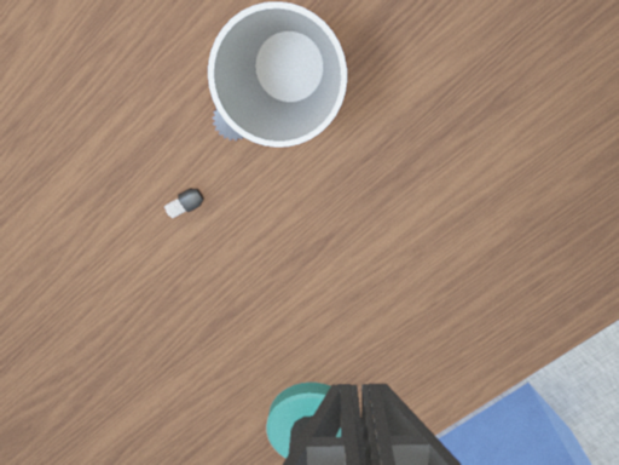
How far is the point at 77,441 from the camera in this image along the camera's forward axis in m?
0.55

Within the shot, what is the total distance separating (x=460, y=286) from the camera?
1.540 feet

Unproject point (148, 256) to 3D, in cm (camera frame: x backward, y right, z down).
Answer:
(-47.0, -14.6, 2.1)

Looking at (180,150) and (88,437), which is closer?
(180,150)

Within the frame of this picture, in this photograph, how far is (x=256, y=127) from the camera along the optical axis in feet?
1.11

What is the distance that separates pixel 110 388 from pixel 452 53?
0.45m

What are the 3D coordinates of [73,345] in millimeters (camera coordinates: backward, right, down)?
(-508, -231, 111)

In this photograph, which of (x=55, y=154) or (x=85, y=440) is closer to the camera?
(x=55, y=154)

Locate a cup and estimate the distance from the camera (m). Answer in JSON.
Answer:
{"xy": [277, 74], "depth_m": 0.405}

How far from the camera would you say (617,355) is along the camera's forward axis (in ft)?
4.82

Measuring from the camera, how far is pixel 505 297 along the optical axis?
47.2cm

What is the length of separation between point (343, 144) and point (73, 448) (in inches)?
17.05

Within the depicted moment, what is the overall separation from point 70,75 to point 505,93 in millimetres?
346

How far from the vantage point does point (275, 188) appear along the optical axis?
44.3 centimetres

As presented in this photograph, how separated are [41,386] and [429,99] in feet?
1.53

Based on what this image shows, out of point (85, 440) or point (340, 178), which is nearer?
point (340, 178)

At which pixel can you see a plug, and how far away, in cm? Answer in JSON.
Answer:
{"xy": [185, 202], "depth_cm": 43.7}

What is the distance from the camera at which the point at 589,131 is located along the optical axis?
0.42 metres

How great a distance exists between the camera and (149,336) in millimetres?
501
